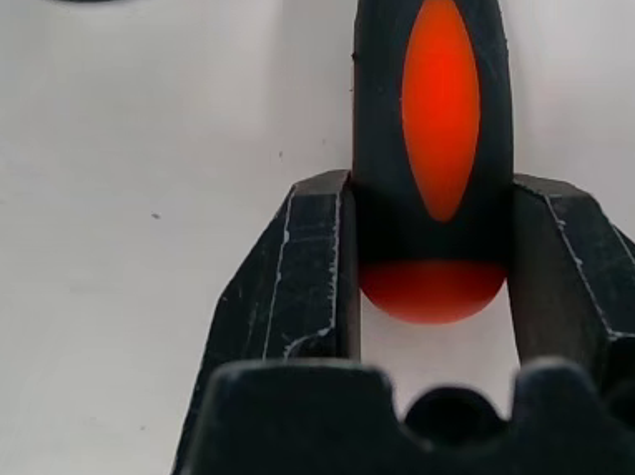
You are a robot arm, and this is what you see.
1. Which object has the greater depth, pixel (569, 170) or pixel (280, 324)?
Measured from the camera, the farther of pixel (569, 170) and pixel (280, 324) is pixel (569, 170).
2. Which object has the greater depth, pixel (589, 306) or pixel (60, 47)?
Measured from the camera, the farther of pixel (589, 306) and pixel (60, 47) is pixel (60, 47).
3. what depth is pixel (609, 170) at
The distance from the camera to pixel (609, 170) is 0.110 meters.
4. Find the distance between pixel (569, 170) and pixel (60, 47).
The distance from pixel (569, 170) to pixel (60, 47) is 0.089 meters.
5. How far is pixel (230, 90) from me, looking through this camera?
Relative to the camera, pixel (230, 90) sits at a depth of 0.110 meters.
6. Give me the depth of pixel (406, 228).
Pixel (406, 228) has a depth from the camera of 0.094 meters.
